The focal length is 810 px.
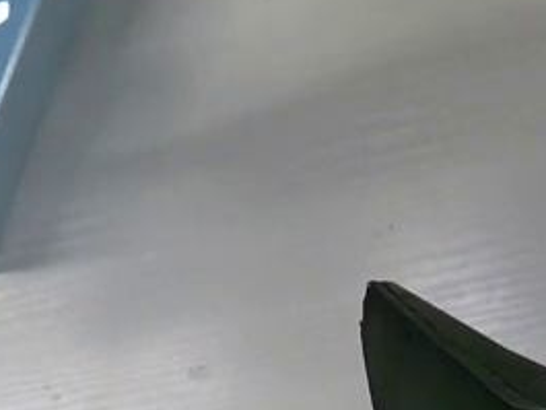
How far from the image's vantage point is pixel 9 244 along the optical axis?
0.24 metres

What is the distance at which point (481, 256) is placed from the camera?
0.833 ft

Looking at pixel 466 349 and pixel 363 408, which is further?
pixel 363 408

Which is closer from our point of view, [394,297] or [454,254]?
[394,297]

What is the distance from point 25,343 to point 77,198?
50 millimetres

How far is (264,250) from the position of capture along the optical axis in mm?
248

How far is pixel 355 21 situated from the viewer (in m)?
0.24

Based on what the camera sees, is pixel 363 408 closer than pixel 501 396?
No

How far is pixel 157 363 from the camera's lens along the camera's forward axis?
0.25m

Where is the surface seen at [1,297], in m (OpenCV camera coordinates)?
(-0.085, 0.029, 0.245)

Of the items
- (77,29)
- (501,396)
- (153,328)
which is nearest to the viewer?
(501,396)

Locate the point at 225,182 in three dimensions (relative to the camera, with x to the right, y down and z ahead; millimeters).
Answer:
(-15, -7, 243)

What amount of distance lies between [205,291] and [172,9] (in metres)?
0.09

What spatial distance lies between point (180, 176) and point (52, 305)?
5.8 cm

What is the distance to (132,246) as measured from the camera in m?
0.24

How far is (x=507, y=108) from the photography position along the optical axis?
0.24 metres

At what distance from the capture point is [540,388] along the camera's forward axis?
9.8cm

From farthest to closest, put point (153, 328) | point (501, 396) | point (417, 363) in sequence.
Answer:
point (153, 328) > point (417, 363) > point (501, 396)

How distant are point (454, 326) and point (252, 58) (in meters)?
0.13

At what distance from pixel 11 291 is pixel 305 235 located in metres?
0.09

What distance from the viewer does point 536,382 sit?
0.10 m

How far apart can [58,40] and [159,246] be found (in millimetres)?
71

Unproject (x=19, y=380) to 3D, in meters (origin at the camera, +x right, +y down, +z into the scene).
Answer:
(-0.081, 0.056, 0.251)
